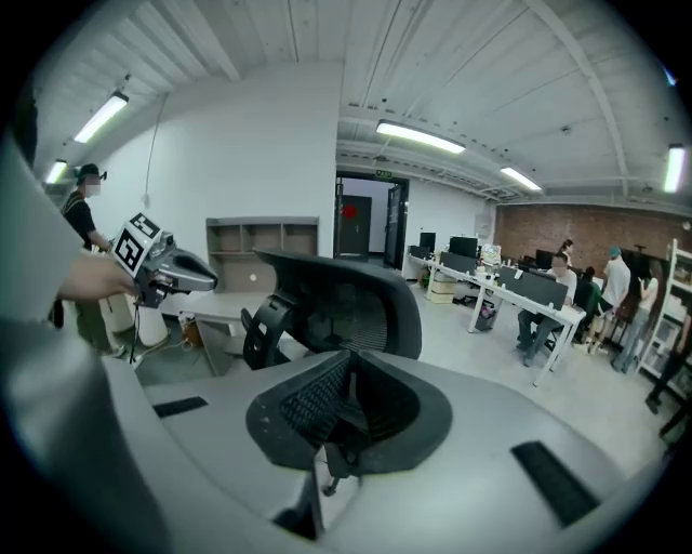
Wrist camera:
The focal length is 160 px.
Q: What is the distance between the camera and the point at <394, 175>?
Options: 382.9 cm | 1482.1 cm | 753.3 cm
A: 382.9 cm
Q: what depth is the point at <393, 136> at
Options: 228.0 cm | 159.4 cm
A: 228.0 cm
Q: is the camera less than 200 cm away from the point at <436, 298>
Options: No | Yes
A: No
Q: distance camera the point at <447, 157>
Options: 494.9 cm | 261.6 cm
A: 261.6 cm
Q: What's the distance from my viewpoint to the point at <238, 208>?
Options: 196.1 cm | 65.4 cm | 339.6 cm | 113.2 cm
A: 113.2 cm
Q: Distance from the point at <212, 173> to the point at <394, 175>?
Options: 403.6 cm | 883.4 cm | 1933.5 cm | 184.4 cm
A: 403.6 cm
